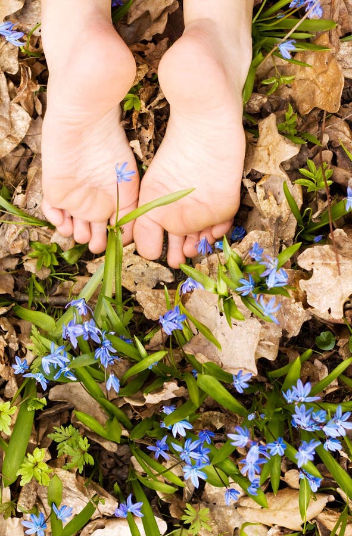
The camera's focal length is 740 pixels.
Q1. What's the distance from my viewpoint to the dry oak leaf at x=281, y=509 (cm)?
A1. About 59.3 cm

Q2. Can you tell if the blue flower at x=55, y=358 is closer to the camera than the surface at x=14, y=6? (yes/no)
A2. Yes

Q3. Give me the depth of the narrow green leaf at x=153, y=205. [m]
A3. About 0.561 m

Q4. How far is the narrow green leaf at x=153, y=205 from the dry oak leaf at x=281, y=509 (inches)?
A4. About 10.4 in

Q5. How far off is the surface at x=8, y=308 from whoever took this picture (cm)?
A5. About 63.3 cm

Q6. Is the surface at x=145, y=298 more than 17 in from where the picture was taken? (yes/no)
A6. Yes

